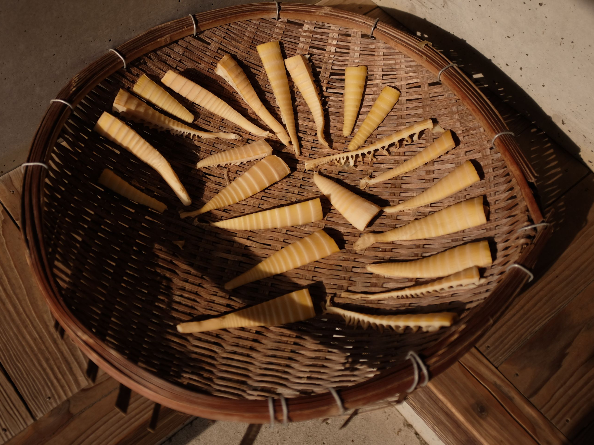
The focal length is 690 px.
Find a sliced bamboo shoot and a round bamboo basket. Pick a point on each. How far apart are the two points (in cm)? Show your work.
Sliced bamboo shoot: pixel (427, 288), depth ≈ 77.1 cm
Round bamboo basket: pixel (172, 282), depth ≈ 83.2 cm
Offset in the image plane ≈ 29.2 cm
Depth offset = 83.2 - 77.1 = 6.1 cm
Total distance = √(offset in the image plane² + depth offset²) = √(29.2² + 6.1²) = 29.8 cm
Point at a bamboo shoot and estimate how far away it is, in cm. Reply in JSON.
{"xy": [259, 314], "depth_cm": 79.2}
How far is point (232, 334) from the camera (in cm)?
79.9
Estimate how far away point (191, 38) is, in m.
0.90
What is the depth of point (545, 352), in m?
0.82
